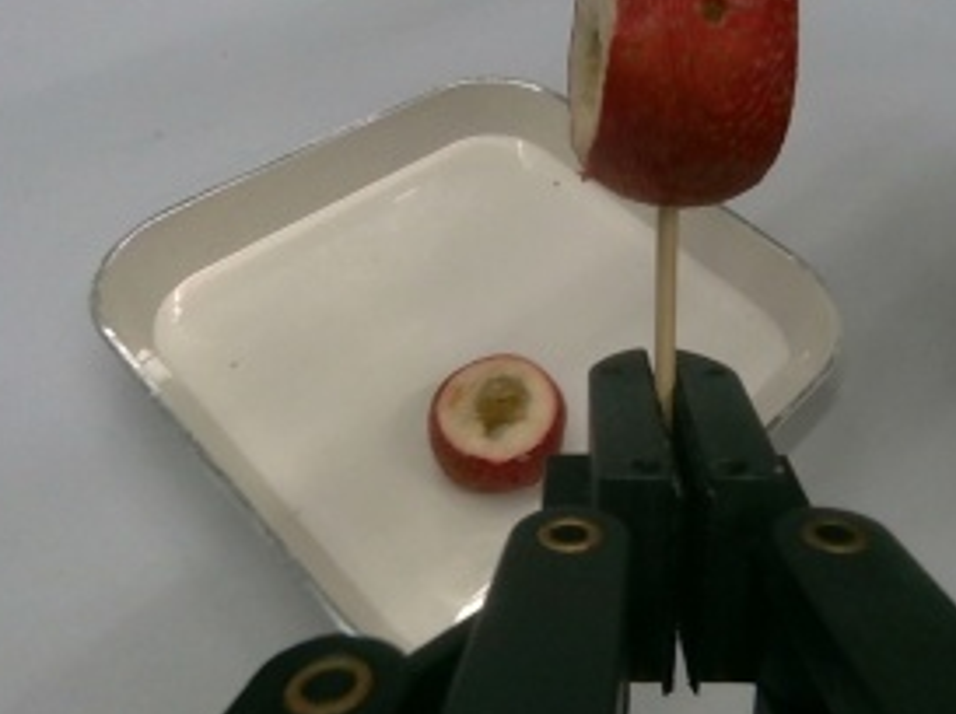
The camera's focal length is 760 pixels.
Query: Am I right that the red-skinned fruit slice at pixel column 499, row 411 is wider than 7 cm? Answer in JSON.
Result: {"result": false}
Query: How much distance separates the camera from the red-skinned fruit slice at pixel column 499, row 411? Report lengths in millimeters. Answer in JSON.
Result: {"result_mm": 173}
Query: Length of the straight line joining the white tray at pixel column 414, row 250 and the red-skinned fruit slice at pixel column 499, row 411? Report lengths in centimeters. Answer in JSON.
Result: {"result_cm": 7.2}
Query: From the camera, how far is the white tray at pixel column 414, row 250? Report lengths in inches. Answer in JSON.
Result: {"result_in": 8.7}
